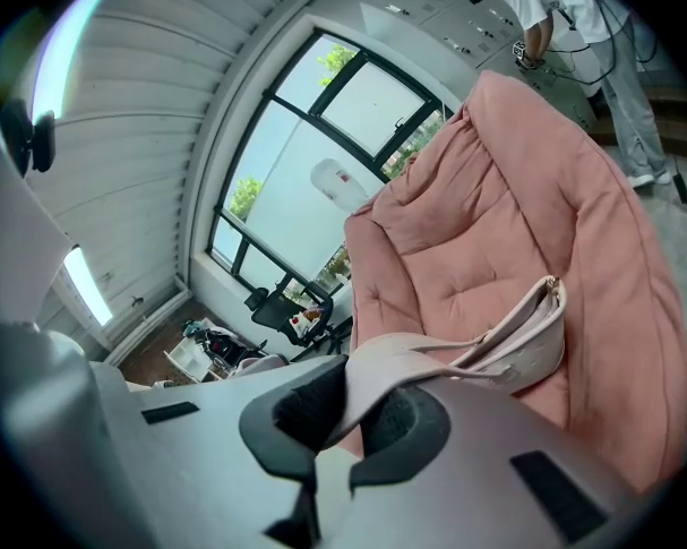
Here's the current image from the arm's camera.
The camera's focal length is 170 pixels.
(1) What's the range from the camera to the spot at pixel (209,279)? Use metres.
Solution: 2.46 m
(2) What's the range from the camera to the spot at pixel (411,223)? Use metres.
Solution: 0.43 m
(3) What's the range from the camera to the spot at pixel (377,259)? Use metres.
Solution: 0.51 m
